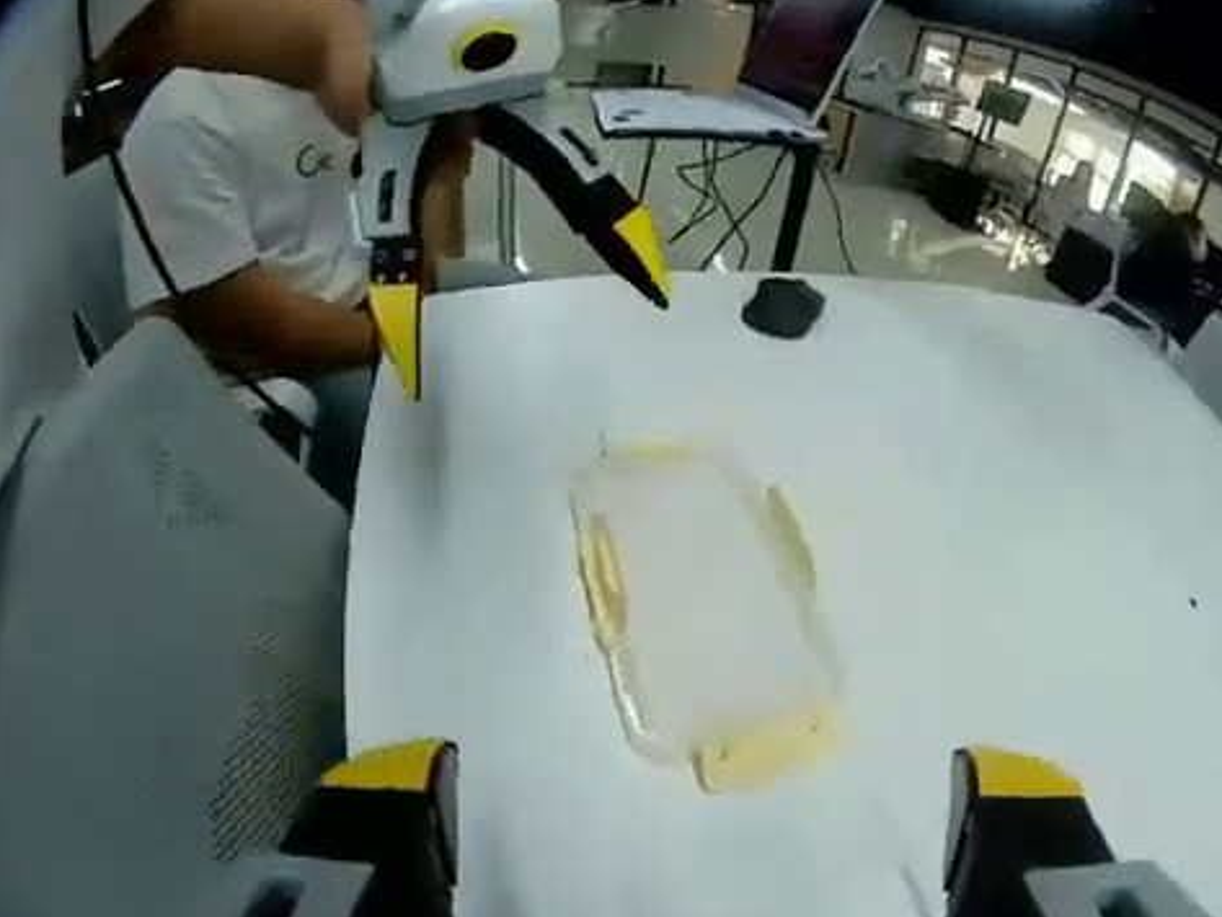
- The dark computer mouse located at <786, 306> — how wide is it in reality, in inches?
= 2.2
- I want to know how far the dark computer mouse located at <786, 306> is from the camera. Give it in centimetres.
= 45.7
